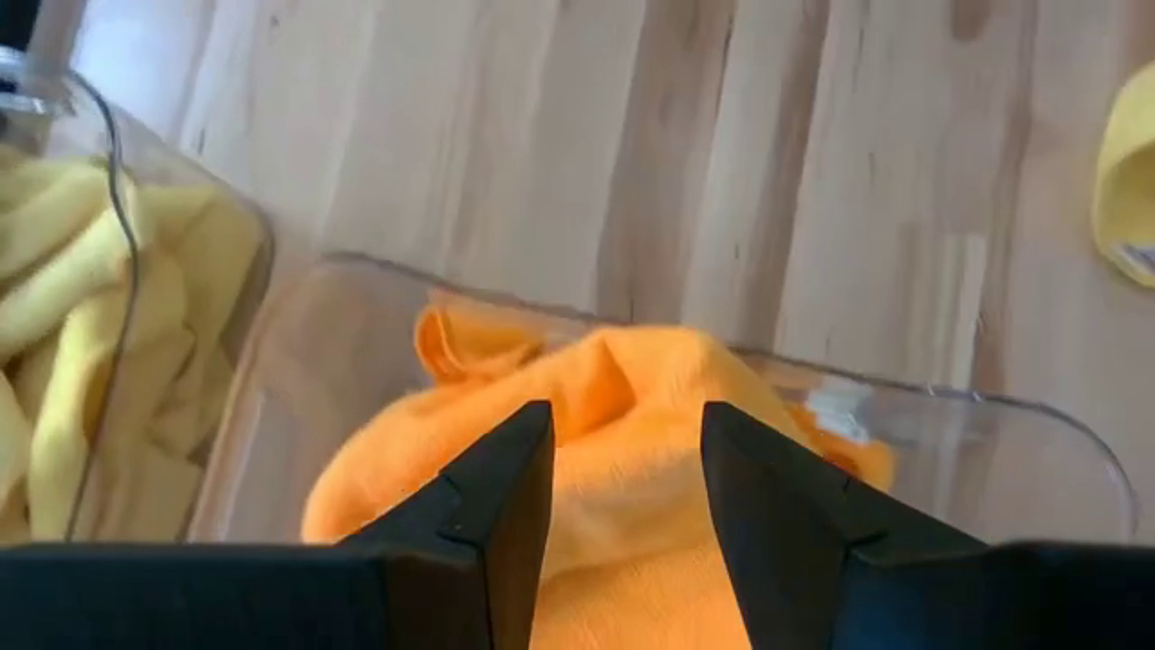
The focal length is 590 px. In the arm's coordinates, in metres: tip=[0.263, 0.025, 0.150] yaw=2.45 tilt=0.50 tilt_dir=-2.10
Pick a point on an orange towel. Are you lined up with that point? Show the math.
Orange towel: at (636, 468)
Where the gripper would land: (637, 424)
Offset right in the image ~ -0.001 m
Offset up in the image ~ -0.013 m
Image right, in the arm's axes = (cos(yaw), sin(yaw)) = (cos(2.45), sin(2.45)) = (-0.770, 0.638)
Image up, in the arm's axes = (-sin(yaw), cos(yaw)) = (-0.638, -0.770)
Move = offset right * image right + offset up * image up = -0.001 * (-0.770, 0.638) + (-0.013) * (-0.638, -0.770) = (0.009, 0.009) m
Target = tip + move = (0.263, 0.025) + (0.009, 0.009) = (0.272, 0.034) m
Distance to move = sqrt(0.009**2 + 0.009**2) = 0.013 m
Lined up (within 0.02 m)? 0.013 < 0.02, so yes
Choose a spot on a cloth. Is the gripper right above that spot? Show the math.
Cloth: at (1125, 179)
Where the gripper would land: (637, 424)
Offset right in the image ~ 0.205 m
Offset up in the image ~ 0.100 m
Image right, in the arm's axes = (cos(yaw), sin(yaw)) = (cos(2.45), sin(2.45)) = (-0.770, 0.638)
Image up, in the arm's axes = (-sin(yaw), cos(yaw)) = (-0.638, -0.770)
Move = offset right * image right + offset up * image up = 0.205 * (-0.770, 0.638) + 0.100 * (-0.638, -0.770) = (-0.222, 0.054) m
Target = tip + move = (0.263, 0.025) + (-0.222, 0.054) = (0.041, 0.079) m
Distance to move = sqrt((-0.222)**2 + 0.054**2) = 0.228 m
Lined up (within 0.02 m)? 0.228 >= 0.02, so no
